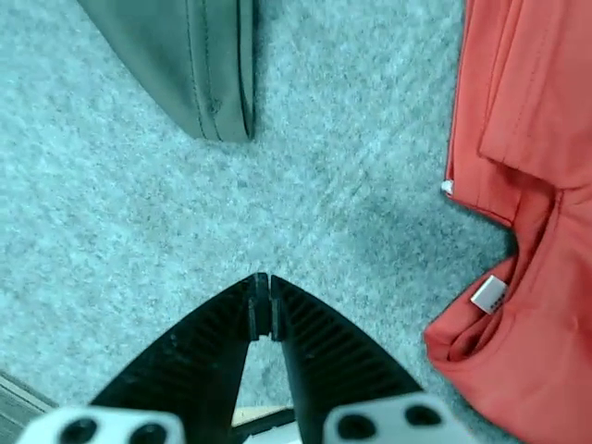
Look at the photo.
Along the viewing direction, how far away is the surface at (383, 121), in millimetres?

Somewhere near 172 mm.

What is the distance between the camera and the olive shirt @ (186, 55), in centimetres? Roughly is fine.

Estimated at 16 cm.

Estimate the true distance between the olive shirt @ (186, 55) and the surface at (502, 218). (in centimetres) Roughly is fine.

They're about 14 cm apart.

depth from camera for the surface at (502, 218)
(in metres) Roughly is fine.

Maybe 0.18 m.

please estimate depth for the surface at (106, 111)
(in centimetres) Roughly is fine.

Roughly 18 cm.

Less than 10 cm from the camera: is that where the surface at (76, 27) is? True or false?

False

